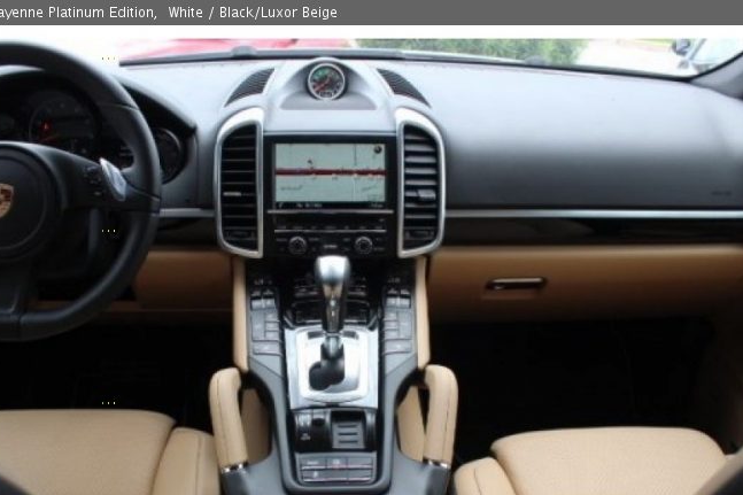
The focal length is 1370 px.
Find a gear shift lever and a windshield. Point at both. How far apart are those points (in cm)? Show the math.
Gear shift lever: pixel (331, 319), depth ≈ 161.0 cm
Windshield: pixel (453, 48), depth ≈ 175.8 cm
Difference in the image plane ≈ 38.2 cm
Depth difference = 175.8 − 161.0 = 14.8 cm
Total distance = √(difference in the image plane² + depth difference²) = √(38.2² + 14.8²) = 41.0 cm
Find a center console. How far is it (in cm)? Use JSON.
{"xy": [331, 324], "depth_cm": 161.4}
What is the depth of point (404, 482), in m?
1.572
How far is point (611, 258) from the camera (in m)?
1.767
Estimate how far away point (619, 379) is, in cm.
210.0
